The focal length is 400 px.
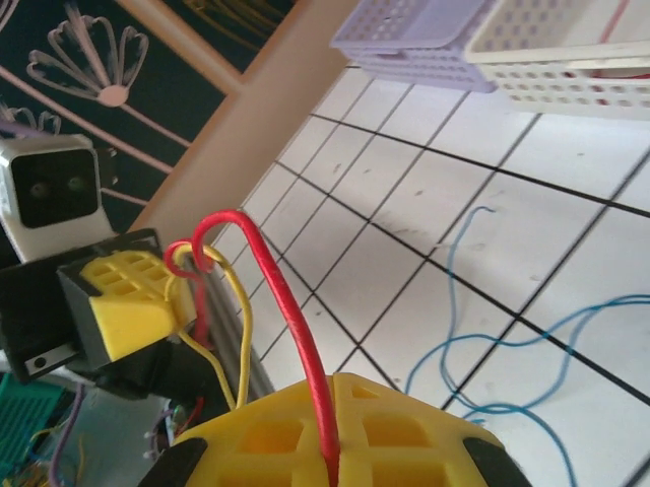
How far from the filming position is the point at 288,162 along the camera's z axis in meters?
0.650

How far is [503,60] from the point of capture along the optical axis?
0.298 m

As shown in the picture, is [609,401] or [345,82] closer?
[609,401]

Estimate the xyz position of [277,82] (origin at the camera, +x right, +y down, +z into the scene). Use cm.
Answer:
(-8.4, -29.6, 71.5)

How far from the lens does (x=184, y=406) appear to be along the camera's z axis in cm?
48.4

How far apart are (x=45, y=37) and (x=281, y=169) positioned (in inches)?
14.78

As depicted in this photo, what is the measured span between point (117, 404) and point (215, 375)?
27.3 cm

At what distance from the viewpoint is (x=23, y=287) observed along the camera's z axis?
207 mm

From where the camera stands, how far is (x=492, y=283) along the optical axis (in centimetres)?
30.4

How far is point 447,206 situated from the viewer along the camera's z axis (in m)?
0.373

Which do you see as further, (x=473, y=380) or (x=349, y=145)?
(x=349, y=145)

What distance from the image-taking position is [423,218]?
15.23 inches

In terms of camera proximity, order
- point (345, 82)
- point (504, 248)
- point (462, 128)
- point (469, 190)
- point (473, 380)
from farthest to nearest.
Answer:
point (345, 82), point (462, 128), point (469, 190), point (504, 248), point (473, 380)

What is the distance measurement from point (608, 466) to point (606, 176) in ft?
0.620

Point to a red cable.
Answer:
(296, 325)

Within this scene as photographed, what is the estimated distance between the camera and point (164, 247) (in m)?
0.738

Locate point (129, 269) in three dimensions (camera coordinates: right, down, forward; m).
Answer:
(-0.105, 0.012, 0.215)

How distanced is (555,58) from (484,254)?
14.5cm
